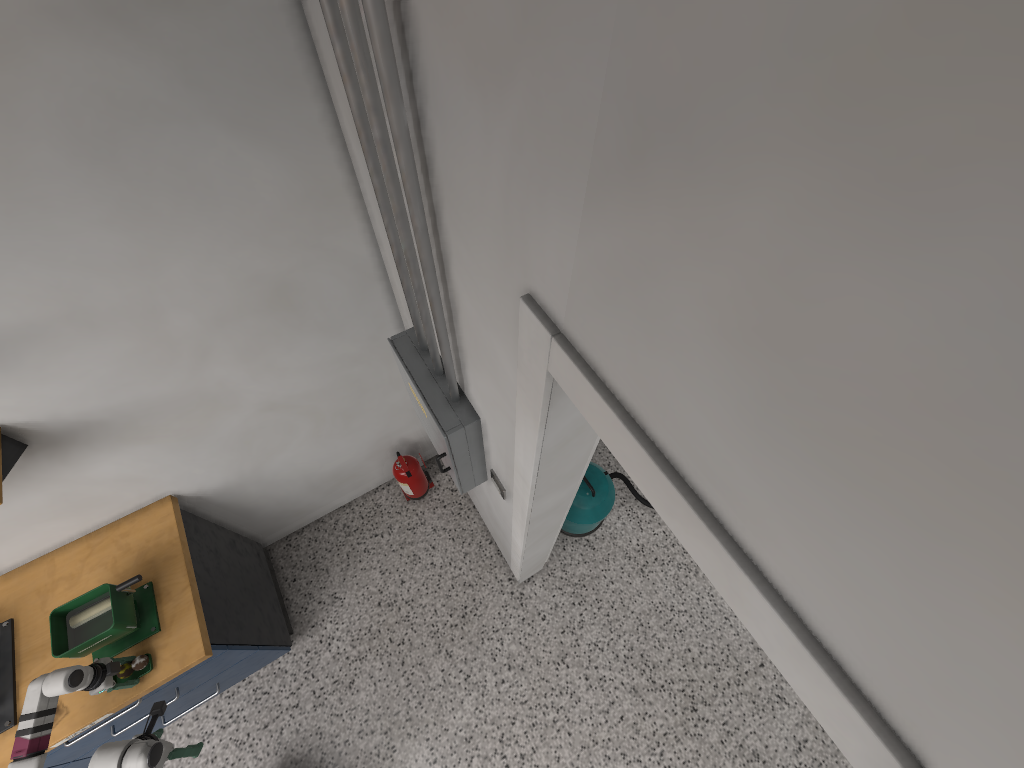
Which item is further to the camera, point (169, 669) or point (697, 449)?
point (169, 669)

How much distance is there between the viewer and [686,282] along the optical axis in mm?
302

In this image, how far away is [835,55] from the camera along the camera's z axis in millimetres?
176

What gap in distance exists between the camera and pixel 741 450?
331 mm

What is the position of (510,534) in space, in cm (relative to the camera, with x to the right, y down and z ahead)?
(-0.6, 59.8, 177.0)

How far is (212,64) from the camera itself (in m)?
0.866

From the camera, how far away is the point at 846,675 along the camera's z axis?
341 millimetres

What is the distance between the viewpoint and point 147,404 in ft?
4.505

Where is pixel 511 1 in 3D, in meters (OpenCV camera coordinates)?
(0.000, -0.282, 0.329)

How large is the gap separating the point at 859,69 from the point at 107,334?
5.017 ft

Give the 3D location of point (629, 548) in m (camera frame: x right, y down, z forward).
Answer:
(0.662, 0.927, 2.510)

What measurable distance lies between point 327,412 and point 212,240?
2.971 ft

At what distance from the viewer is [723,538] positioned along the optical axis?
391 millimetres

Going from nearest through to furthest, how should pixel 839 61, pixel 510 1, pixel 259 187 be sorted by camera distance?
pixel 839 61 → pixel 510 1 → pixel 259 187

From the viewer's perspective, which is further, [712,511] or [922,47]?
[712,511]

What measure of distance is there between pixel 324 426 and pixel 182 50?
1.390 metres

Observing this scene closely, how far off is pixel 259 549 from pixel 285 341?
1.470 m

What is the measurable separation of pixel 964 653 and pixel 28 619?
2371mm

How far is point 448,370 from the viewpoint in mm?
1082

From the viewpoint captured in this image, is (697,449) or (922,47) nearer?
(922,47)

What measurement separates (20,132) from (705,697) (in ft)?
9.859

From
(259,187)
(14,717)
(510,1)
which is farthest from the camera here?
(14,717)

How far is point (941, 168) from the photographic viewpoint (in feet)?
0.536
